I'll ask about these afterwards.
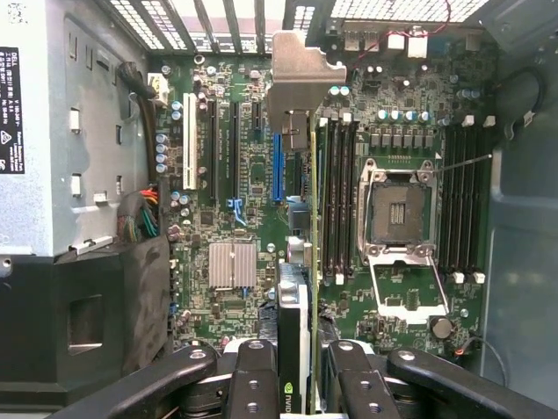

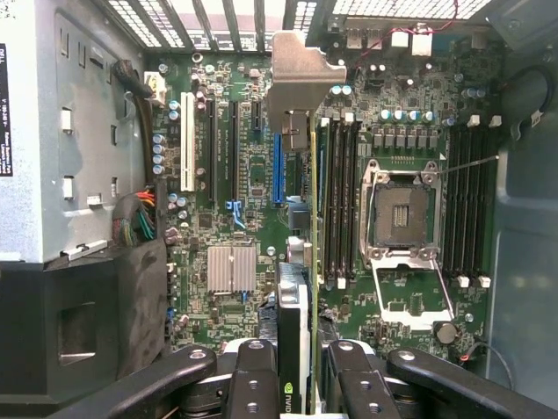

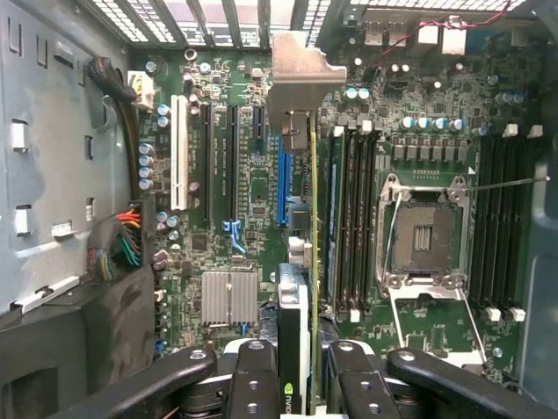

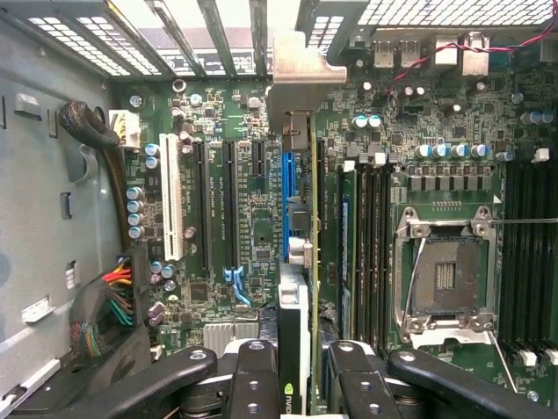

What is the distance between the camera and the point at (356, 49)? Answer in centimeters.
22.9 centimetres
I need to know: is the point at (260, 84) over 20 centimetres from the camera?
yep
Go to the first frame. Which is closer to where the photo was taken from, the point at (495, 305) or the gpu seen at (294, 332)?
the gpu seen at (294, 332)
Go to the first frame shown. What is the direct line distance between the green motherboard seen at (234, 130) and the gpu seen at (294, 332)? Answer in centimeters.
23.7 centimetres
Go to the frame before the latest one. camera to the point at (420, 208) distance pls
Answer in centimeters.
28.1 centimetres
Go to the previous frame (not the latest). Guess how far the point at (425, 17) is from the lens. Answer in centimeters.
24.3 centimetres
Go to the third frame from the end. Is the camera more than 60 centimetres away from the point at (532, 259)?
nope
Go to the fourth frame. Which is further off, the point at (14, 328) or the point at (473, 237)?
the point at (473, 237)
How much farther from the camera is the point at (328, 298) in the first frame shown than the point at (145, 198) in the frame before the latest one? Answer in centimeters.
6.8 centimetres
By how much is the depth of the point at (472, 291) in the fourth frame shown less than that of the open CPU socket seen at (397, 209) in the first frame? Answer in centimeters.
7.6 centimetres
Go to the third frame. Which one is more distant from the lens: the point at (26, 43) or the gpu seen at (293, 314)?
the point at (26, 43)
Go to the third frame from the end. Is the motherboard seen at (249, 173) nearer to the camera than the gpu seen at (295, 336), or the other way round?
the gpu
